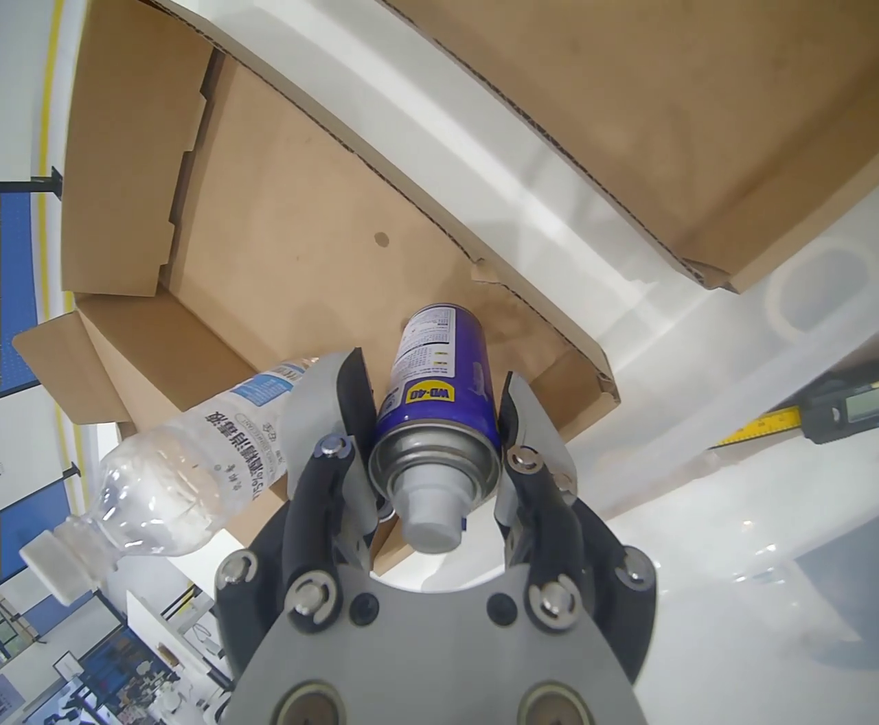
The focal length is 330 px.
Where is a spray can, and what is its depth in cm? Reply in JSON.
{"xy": [435, 461], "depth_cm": 10.1}
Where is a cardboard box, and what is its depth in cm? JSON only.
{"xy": [728, 127], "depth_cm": 12.9}
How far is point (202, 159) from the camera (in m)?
0.220
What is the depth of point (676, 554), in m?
0.217
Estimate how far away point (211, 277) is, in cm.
26.1
